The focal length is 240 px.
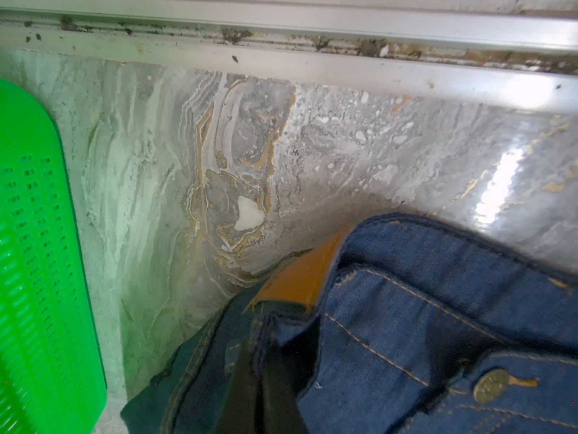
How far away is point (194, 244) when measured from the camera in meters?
0.157

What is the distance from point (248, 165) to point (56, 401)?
219 millimetres

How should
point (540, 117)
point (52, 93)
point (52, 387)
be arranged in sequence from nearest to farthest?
point (540, 117)
point (52, 93)
point (52, 387)

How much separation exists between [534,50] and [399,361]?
0.155m

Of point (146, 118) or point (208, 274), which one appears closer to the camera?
point (146, 118)

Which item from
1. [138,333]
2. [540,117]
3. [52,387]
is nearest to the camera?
[540,117]

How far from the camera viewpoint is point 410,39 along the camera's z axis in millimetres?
124

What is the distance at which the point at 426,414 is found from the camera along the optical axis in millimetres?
156

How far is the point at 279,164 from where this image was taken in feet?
0.430

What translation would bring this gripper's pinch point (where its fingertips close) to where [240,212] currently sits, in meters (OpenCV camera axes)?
(-0.015, -0.052, 0.050)

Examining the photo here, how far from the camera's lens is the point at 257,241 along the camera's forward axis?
150 millimetres

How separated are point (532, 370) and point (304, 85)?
0.567 feet

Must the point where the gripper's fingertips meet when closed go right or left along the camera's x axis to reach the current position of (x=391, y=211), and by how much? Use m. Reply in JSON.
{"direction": "right", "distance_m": 0.066}

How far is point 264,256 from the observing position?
0.153m

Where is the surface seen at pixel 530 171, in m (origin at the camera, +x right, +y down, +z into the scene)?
(0.101, -0.018, 0.119)

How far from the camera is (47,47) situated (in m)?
0.138

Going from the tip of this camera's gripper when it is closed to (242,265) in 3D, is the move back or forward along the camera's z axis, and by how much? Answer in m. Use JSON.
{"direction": "forward", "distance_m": 0.064}

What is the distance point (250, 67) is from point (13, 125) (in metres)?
0.132

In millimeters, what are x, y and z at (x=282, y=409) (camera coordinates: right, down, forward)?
(-2, 45, 62)

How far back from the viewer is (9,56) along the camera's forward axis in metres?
0.127

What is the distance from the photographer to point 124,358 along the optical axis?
21.6 cm

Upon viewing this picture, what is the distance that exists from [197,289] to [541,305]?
0.190m

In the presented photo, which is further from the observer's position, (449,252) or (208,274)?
(208,274)

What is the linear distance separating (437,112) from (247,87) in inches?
3.41

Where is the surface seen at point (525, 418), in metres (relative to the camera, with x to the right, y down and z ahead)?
(0.123, 0.100, 0.152)

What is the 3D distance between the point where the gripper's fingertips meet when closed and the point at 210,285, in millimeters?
85

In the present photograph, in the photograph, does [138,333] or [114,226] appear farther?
[138,333]
